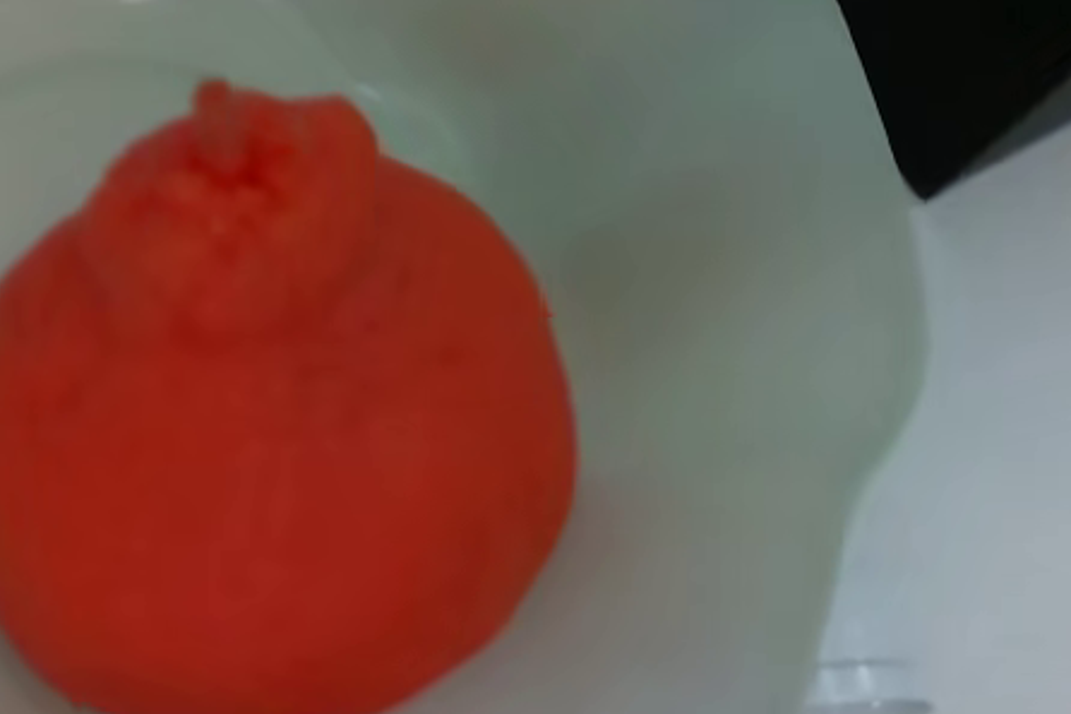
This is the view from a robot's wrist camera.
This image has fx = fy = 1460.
The width across the orange works out to 0.08 meters.
The distance from the camera to the orange is 0.17 meters.
